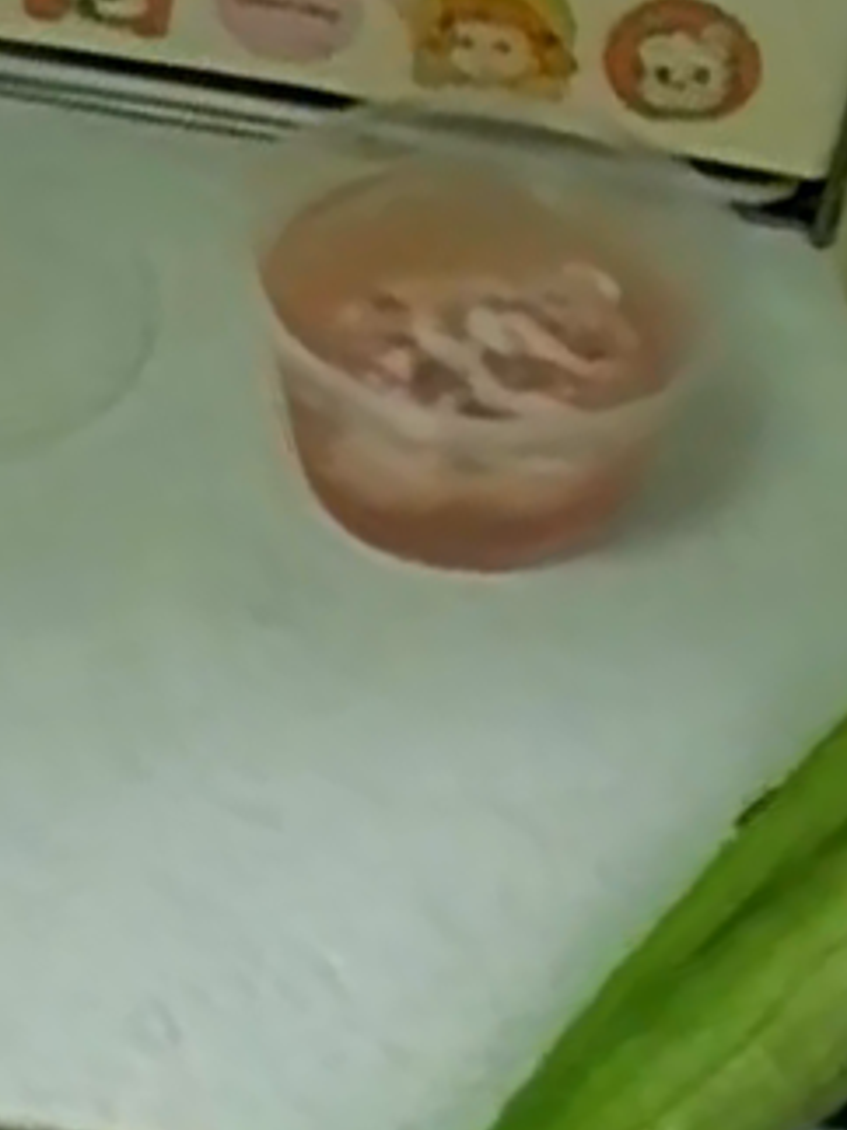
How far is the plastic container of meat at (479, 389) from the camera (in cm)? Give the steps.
Opposite edges: (271, 340), (701, 340)
Actual span ≈ 15.0 cm
Span in pixels = 701 - 271 = 430 px
Focal length ≈ 2400 px
Distance = focal length * actual span / span in pixels = 2400 * 15.0 / 430 = 83.7 cm
